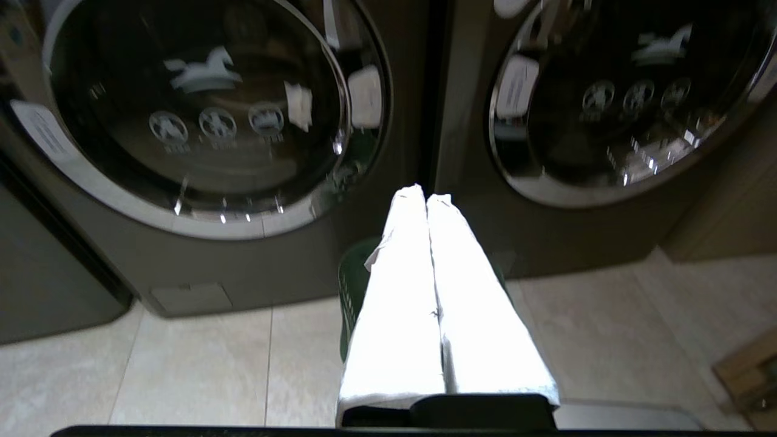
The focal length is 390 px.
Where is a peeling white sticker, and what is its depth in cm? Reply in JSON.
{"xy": [522, 71], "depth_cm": 61.8}
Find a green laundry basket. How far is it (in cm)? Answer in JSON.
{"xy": [352, 272], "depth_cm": 81.4}
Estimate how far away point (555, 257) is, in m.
1.03
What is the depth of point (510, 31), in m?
0.57
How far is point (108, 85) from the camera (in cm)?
54.6
